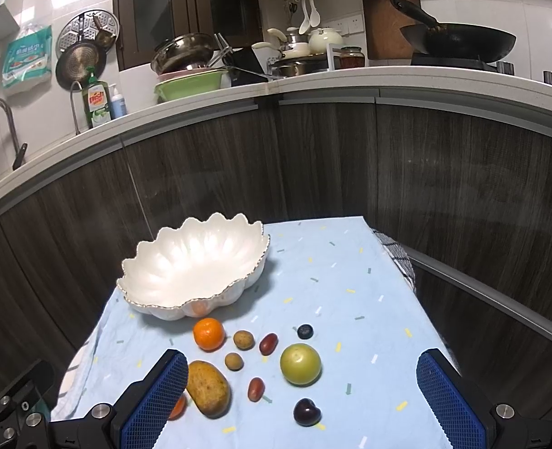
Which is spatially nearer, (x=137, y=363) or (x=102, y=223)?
(x=137, y=363)

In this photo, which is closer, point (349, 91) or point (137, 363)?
point (137, 363)

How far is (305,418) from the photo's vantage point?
229 millimetres

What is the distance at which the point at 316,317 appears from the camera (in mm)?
378

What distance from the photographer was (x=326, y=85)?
56.9 cm

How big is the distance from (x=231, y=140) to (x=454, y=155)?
580 millimetres

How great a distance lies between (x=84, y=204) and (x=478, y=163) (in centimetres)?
84.2

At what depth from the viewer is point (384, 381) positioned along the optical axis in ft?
0.86

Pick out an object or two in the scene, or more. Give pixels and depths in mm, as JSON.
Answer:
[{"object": "white scalloped bowl", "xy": [193, 268], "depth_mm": 537}, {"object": "dark cherry", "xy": [307, 412], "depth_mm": 232}, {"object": "brown mango", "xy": [208, 388], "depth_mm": 264}, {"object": "green apple", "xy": [300, 364], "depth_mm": 271}, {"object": "blueberry", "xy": [305, 332], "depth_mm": 346}]

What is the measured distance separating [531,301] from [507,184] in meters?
0.22

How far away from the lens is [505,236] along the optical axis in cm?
35.5

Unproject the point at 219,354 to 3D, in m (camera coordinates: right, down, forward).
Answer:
(-0.080, 0.173, 0.344)

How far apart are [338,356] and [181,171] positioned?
0.61m

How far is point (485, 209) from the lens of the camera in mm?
381

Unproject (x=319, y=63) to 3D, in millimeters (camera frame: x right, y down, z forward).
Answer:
(170, -715, 1074)

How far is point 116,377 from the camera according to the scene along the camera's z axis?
0.32 meters

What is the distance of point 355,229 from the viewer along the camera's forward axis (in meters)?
0.57
